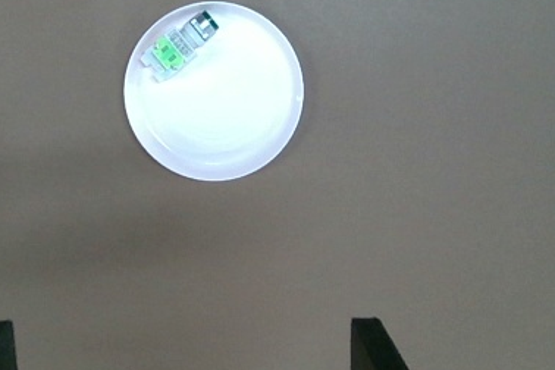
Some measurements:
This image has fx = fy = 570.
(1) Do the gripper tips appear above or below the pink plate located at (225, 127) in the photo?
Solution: In the photo, the gripper tips are below the pink plate located at (225, 127).
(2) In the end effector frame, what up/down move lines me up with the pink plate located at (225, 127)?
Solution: Around 0.1in up, I think.
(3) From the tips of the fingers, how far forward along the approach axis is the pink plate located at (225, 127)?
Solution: Still 17.3in.
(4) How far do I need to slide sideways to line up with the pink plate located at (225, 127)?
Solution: For the pink plate located at (225, 127): 0.8in to the right.
